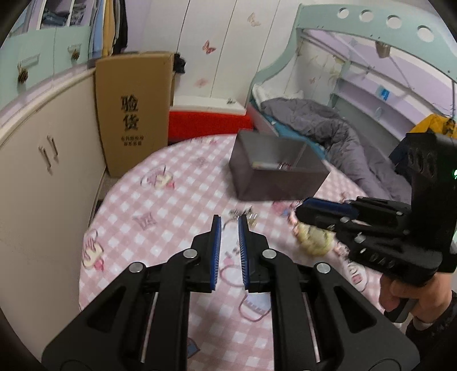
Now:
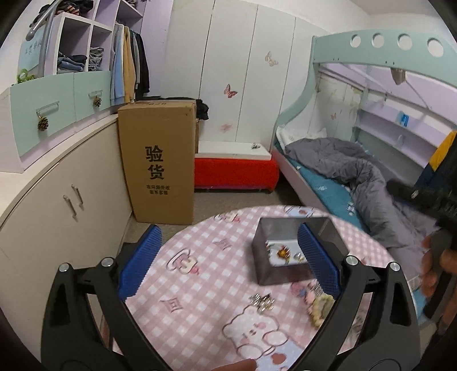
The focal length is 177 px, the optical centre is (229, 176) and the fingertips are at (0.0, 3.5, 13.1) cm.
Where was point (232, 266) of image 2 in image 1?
[209, 181]
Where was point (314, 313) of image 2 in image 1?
[301, 233]
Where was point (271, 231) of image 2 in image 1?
[249, 145]
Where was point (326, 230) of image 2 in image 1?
[305, 154]
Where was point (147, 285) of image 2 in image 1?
[119, 202]
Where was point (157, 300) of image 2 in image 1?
[129, 217]
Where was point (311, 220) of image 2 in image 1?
[290, 141]
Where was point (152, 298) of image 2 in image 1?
[123, 216]
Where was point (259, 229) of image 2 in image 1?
[238, 142]
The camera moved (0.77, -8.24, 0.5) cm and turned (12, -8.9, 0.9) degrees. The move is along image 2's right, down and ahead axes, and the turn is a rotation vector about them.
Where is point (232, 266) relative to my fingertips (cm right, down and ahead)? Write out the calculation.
In image 1: (209, 181)
Lens distortion: too large to triangulate
Depth by eye ≈ 26.3 cm
Right of the camera ≈ 0.4 cm
Down from the camera ≈ 14.8 cm
From the fingertips = (right, down, depth) − fingertips = (0.4, 14.8, 26.3) − (0.0, 3.5, 13.1) = (0.4, 11.3, 13.2) cm
Is that point where the fingertips would close? no
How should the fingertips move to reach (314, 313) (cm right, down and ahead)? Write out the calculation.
In image 1: (301, 233)
Lens distortion: too large to triangulate
Depth by eye ≈ 17.6 cm
Right of the camera ≈ 12.4 cm
Down from the camera ≈ 20.1 cm
From the fingertips = (right, down, depth) − fingertips = (12.4, 20.1, 17.6) − (0.0, 3.5, 13.1) = (12.4, 16.6, 4.5) cm
Is that point where the fingertips would close? no
